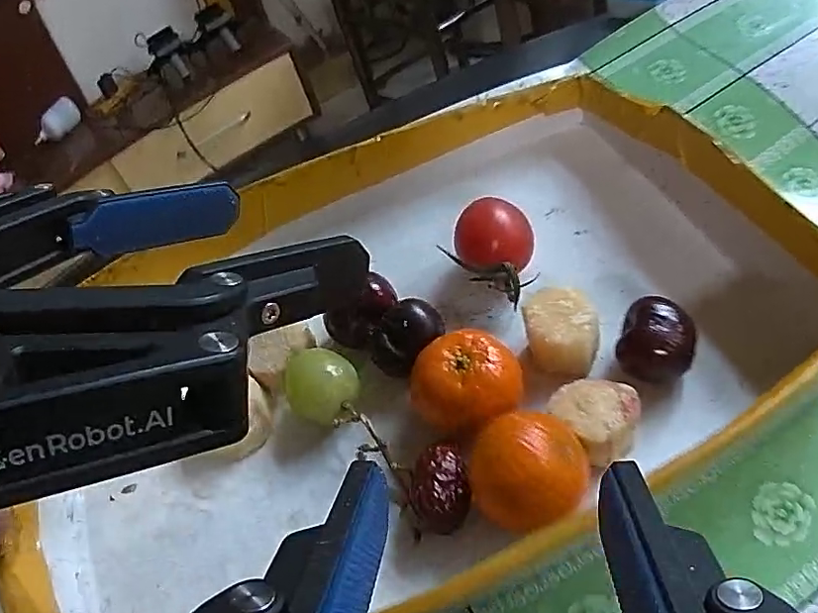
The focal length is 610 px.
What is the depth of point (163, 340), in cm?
9.2
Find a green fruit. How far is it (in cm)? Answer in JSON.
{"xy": [321, 379], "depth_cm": 20.3}
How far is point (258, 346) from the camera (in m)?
0.228
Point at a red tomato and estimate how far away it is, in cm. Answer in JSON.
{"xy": [491, 227], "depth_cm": 22.8}
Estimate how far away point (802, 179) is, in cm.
25.7
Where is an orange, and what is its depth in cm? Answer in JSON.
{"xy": [530, 463], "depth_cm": 16.2}
